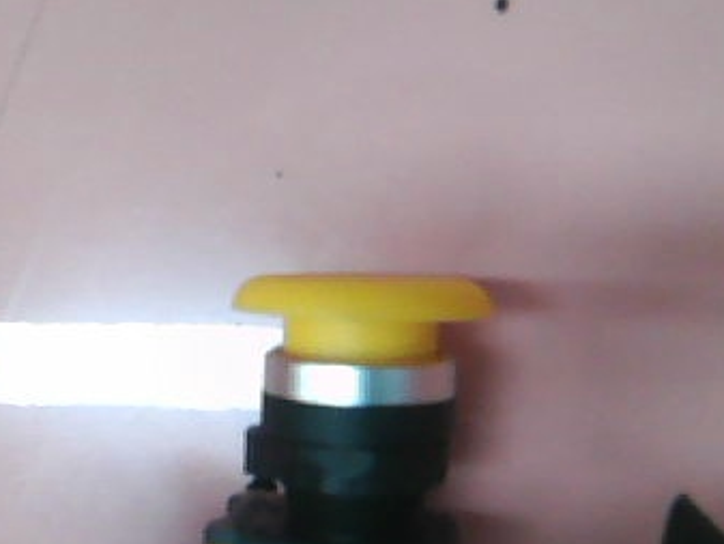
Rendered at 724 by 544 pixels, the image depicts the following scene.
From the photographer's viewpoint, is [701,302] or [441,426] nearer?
[441,426]

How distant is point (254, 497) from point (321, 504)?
0.016m

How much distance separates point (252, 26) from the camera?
0.604 feet

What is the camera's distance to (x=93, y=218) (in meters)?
0.183

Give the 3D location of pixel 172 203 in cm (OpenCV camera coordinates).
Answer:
(-3.3, -1.2, 18.2)

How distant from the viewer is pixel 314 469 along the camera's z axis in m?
0.150

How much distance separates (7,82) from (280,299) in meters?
0.071

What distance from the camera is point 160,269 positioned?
0.181m

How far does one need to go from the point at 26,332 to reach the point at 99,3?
5.9cm

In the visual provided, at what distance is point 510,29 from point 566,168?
25 millimetres

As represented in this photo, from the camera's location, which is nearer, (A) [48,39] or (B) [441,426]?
(B) [441,426]

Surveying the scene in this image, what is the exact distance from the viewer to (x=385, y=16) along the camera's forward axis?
0.183m

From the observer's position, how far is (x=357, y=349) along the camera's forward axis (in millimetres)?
150

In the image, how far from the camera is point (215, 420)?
0.179 metres

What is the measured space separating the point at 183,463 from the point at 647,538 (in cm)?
7.7

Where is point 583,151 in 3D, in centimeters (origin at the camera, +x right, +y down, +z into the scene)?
(3.6, -2.0, 18.0)

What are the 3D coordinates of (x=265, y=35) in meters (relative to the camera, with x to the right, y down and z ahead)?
(-0.017, -0.040, 0.184)

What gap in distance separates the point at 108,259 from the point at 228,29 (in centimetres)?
4.5

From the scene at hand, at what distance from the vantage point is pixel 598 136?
0.180 meters

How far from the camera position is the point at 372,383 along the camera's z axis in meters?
0.148
